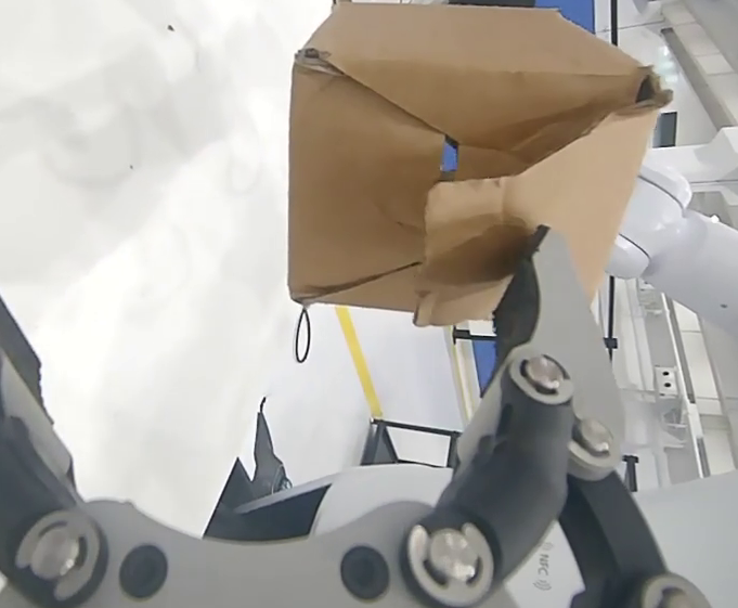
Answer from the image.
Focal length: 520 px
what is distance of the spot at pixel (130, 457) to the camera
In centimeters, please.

33.2 centimeters

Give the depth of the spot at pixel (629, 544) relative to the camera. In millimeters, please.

83 millimeters

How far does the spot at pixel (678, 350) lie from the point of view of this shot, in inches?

208.6 inches

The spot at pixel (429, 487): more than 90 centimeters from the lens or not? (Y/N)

N

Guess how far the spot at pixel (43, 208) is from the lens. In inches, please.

9.6 inches

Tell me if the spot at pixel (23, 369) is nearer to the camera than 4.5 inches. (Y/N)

Y

